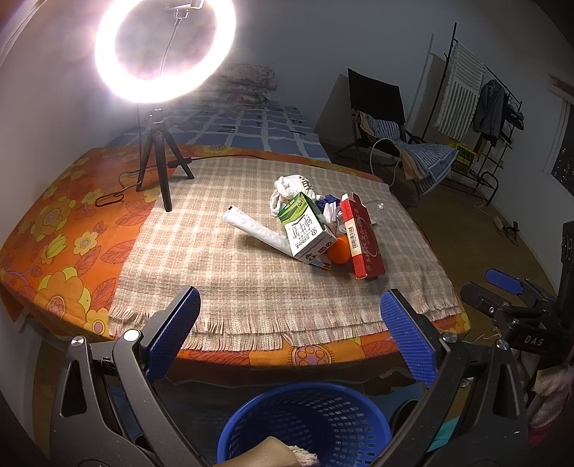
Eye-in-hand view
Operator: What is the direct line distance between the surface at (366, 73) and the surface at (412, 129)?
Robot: roughly 82 cm
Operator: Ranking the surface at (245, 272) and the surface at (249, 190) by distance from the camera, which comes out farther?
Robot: the surface at (249, 190)
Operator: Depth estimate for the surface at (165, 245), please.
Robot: roughly 34 cm
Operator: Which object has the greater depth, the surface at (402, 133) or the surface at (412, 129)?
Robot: the surface at (412, 129)
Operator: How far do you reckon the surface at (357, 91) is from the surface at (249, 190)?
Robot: roughly 154 cm
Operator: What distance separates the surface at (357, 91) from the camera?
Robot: roughly 148 cm
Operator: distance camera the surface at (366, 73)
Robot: roughly 157 cm
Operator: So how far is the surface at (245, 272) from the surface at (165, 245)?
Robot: roughly 15 cm
